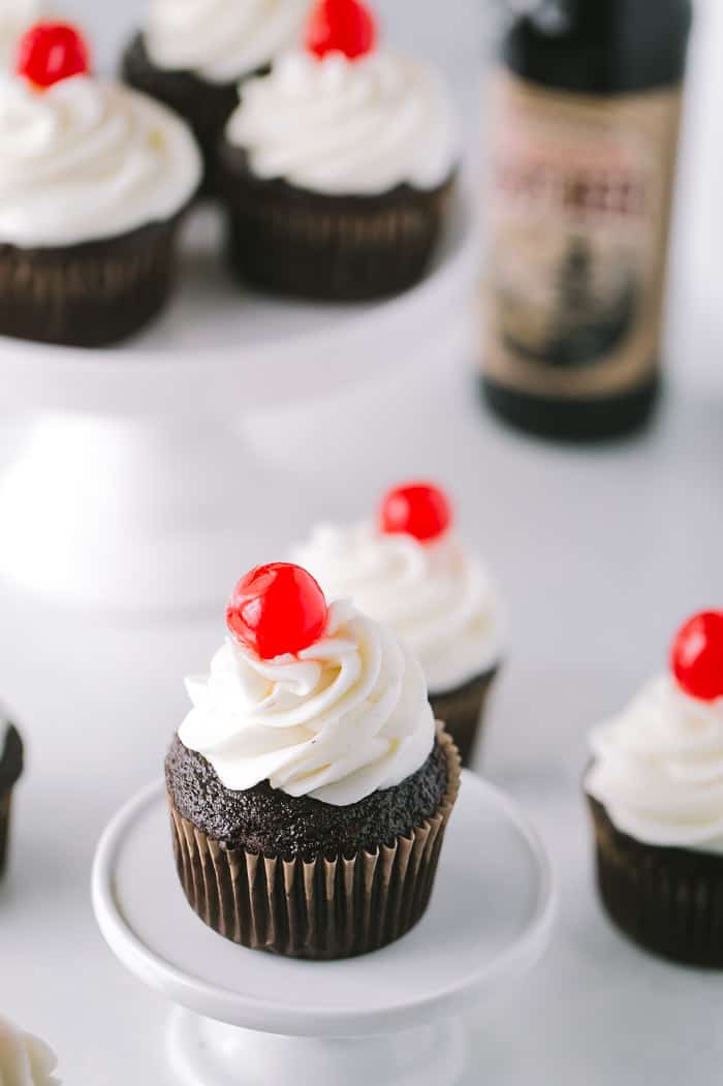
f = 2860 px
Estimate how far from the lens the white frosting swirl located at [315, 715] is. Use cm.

The white frosting swirl located at [315, 715] sits about 66.6 centimetres away.

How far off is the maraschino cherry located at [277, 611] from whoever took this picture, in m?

It's about 0.660 metres away.

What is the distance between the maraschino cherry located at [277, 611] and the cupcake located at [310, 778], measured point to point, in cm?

Around 4.0 centimetres, point to point.

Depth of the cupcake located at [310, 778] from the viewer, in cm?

66.5 centimetres or so.

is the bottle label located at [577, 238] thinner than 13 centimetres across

yes

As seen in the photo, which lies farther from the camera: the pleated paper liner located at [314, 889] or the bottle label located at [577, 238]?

It would be the bottle label.

